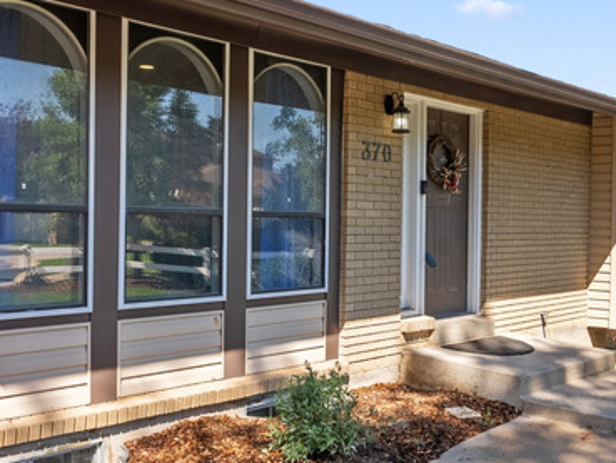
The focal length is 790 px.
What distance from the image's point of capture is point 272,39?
5.63m

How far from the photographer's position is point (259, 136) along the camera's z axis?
577 cm

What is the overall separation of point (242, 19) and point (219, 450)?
2.55 m

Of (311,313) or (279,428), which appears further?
(311,313)

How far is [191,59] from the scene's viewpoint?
534cm

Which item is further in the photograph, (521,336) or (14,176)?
(521,336)

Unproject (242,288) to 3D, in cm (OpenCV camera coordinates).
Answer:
(-43, 40, 564)

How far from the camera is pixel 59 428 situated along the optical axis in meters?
4.67

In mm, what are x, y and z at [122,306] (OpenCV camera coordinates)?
(-1114, 463, 5014)

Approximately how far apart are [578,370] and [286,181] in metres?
3.08

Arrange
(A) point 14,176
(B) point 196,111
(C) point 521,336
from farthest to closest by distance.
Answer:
(C) point 521,336, (B) point 196,111, (A) point 14,176

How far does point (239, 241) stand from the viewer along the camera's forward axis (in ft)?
18.4

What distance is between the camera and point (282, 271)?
600 centimetres

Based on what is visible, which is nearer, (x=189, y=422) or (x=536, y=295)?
(x=189, y=422)

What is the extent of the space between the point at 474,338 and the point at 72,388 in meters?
4.13

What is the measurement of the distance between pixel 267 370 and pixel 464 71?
9.38ft

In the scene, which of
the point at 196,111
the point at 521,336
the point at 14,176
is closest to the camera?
the point at 14,176

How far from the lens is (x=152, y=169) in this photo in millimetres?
5131

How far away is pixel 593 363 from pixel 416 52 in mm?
3297

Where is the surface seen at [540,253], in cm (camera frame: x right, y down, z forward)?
(263, 25, 871)

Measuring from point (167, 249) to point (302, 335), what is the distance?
1392 mm

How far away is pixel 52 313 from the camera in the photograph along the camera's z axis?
471cm

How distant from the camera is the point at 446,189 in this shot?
7.58 m
